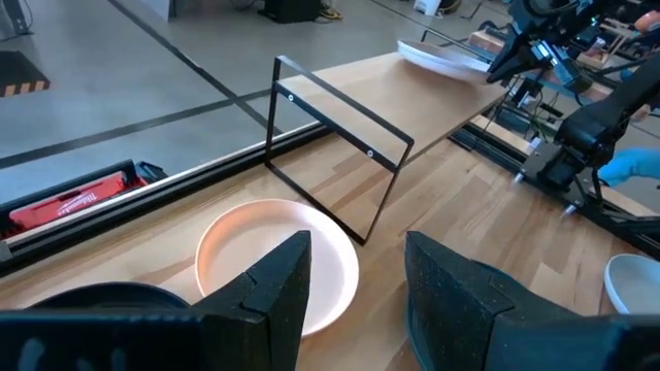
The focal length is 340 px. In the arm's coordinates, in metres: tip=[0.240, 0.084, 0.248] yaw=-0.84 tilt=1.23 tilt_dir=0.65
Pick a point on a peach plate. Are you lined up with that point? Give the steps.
Peach plate: at (320, 271)
Spot straight below the gripper: below the picture
Gap right in the picture ≈ 0.035 m
Gap up in the picture ≈ 0.178 m
Picture right, in the arm's axes = (cos(yaw), sin(yaw)) = (cos(-0.84), sin(-0.84)) = (0.667, -0.745)
Picture up, in the arm's axes = (-sin(yaw), cos(yaw)) = (0.745, 0.667)
Move = gap right × picture right + gap up × picture up = 0.035 × (0.667, -0.745) + 0.178 × (0.745, 0.667) = (0.156, 0.093) m
New position = tip + move = (0.240, 0.084) + (0.156, 0.093) = (0.396, 0.177) m
Distance to move = √(0.156² + 0.093²) = 0.182 m
Lined up (within 0.02 m)? 0.182 ≥ 0.02, so no
